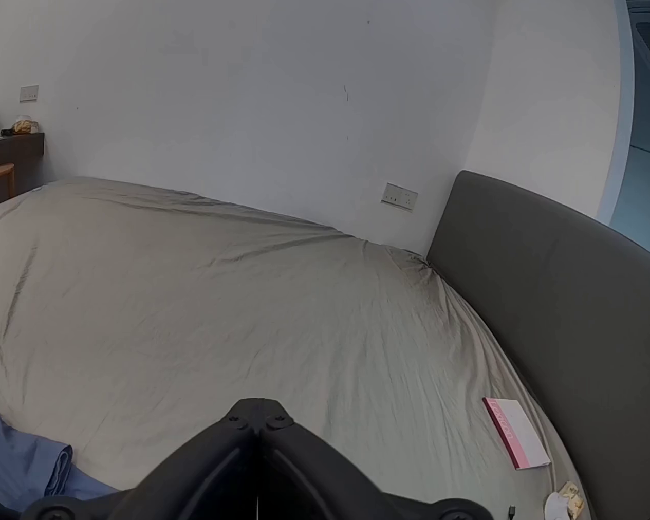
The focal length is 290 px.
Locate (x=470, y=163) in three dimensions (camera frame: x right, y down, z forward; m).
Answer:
(0.757, -0.488, 1.348)

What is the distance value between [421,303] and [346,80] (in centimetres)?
100.2

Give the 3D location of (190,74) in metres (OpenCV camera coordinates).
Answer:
(-0.570, -0.882, 1.083)

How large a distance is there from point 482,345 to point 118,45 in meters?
2.00

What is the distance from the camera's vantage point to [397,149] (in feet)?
4.39

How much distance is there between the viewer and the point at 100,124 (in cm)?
108.8

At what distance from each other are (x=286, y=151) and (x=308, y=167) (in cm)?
12.5

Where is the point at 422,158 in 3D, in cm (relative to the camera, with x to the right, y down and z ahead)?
(49.4, -49.6, 136.3)

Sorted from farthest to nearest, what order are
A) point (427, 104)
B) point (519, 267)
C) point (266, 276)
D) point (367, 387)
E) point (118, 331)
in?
1. point (427, 104)
2. point (519, 267)
3. point (266, 276)
4. point (367, 387)
5. point (118, 331)

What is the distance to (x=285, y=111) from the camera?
122.0 centimetres

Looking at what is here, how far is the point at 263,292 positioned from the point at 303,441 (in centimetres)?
66.5

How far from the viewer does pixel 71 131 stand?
1062 millimetres

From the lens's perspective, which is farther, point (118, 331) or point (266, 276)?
point (266, 276)

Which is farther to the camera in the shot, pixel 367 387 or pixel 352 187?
pixel 352 187

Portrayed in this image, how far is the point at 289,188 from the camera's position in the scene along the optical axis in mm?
1364

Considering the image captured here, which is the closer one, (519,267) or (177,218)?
(519,267)

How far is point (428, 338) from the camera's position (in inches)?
31.00

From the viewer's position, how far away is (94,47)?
90.5 centimetres

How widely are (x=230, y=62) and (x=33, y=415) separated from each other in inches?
56.25

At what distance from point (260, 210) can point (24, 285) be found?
107.3cm

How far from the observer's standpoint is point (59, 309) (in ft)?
1.32

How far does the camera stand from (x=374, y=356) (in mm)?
636

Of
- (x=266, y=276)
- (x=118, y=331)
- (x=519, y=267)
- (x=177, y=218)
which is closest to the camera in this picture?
(x=118, y=331)
